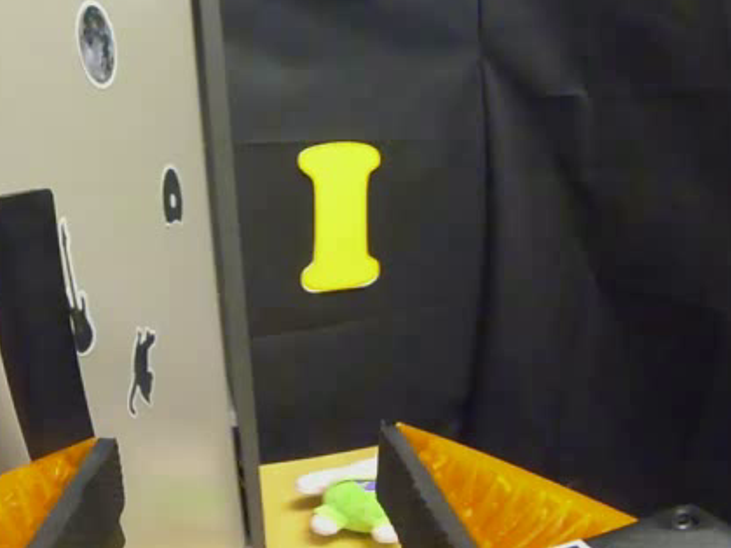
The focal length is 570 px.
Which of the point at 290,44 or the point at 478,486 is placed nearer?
the point at 478,486

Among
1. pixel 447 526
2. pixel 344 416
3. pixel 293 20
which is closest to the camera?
pixel 447 526

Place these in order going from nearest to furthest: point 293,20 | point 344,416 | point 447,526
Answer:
point 447,526, point 293,20, point 344,416

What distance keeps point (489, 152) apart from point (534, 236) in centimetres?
20.1

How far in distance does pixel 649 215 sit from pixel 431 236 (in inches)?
16.18

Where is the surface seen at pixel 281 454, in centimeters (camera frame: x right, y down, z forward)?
(-15.1, 41.9, 109.4)

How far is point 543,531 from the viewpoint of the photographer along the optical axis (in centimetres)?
10.2

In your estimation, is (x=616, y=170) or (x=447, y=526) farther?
(x=616, y=170)

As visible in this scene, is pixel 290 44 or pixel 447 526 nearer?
pixel 447 526

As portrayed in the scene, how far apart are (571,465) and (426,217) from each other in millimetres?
638

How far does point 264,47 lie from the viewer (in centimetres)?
84.9

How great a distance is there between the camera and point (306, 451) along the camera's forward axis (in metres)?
1.11

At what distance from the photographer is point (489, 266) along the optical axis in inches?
44.25

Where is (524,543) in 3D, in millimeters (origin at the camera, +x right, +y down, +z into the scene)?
(34, 61, 99)

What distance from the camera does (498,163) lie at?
3.442ft

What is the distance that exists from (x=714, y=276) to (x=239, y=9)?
0.88 meters

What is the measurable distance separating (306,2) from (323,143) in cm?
28.1

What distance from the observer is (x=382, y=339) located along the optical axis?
109.6 cm

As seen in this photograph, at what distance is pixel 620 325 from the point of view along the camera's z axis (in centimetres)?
91.8

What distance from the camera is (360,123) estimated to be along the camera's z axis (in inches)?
37.55

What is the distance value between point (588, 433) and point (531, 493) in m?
1.01

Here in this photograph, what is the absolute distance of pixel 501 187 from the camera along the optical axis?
1.05m

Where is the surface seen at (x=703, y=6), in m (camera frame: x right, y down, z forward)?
(0.506, -0.391, 0.616)
